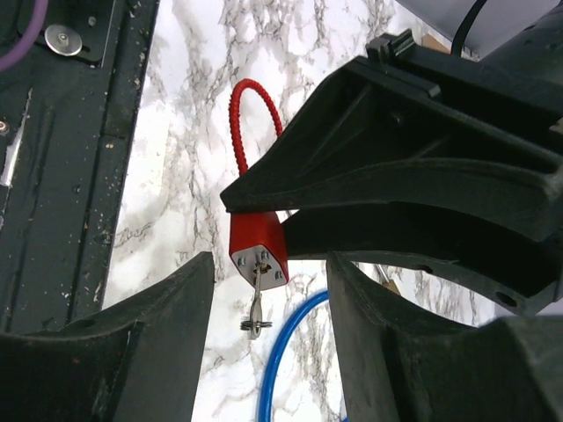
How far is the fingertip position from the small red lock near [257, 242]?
1.6 centimeters.

